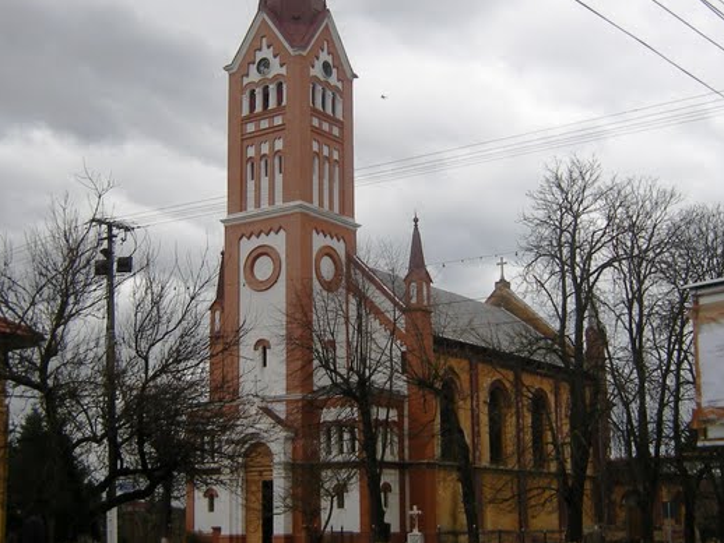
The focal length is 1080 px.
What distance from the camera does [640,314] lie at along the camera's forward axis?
3813 cm

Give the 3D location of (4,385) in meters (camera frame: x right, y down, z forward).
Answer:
(-8.32, 2.67, 24.88)

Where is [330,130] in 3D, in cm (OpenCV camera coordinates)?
(-154, -683, 5260)

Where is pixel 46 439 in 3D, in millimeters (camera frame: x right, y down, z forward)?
(-7174, 3821, 24294)

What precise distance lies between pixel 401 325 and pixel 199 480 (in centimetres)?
2330

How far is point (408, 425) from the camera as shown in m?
48.9

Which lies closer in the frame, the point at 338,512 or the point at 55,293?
the point at 55,293

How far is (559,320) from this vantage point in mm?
38088

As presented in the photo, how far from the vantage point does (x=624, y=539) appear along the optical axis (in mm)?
54953

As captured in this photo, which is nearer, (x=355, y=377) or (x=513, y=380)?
(x=355, y=377)

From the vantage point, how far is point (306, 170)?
50.4 meters

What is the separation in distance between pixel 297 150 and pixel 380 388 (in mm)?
13898

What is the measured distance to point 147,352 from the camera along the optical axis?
85.7 feet

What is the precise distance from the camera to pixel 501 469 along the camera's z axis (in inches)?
2138

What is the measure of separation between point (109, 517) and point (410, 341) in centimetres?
1798

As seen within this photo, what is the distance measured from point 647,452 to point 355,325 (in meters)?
12.4

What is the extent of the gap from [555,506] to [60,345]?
42204 millimetres

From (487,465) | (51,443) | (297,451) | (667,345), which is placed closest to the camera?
(51,443)

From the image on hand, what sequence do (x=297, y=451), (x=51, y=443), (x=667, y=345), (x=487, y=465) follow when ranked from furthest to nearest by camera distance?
1. (x=487, y=465)
2. (x=297, y=451)
3. (x=667, y=345)
4. (x=51, y=443)

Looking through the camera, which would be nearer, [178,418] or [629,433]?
[178,418]

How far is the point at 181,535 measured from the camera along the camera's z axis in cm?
5561

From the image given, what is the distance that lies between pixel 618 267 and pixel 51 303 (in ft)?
68.3

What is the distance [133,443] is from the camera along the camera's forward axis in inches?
981
